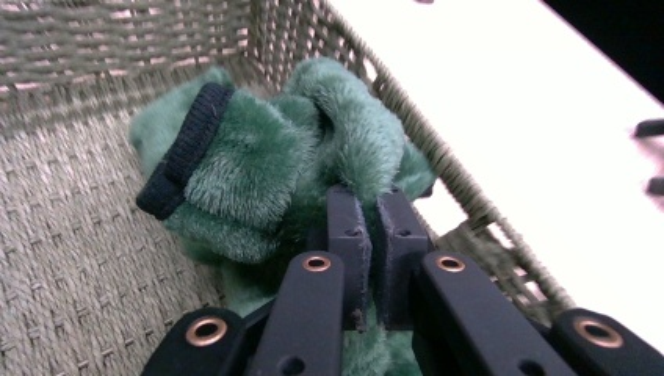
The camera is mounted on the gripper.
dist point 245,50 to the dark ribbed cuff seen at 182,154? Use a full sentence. Measured point to point, point 245,50 and the dark ribbed cuff seen at 182,154 are 21.8 centimeters apart.
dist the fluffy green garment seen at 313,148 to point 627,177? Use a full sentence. Measured point to point, the fluffy green garment seen at 313,148 and point 627,177 are 43.4 centimeters apart.
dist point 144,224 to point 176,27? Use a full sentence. Measured point to point, point 144,224 and point 176,27 are 14.9 centimeters apart.
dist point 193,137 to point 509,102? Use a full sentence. Measured point to point, point 193,137 and point 509,102 are 38.8 centimeters apart.
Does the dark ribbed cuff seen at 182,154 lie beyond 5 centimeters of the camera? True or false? True
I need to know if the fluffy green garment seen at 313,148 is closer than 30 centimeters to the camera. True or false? True
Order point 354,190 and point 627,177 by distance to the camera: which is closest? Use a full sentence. Between point 354,190 and point 627,177, the one closer to the camera is point 354,190.
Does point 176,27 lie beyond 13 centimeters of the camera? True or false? True
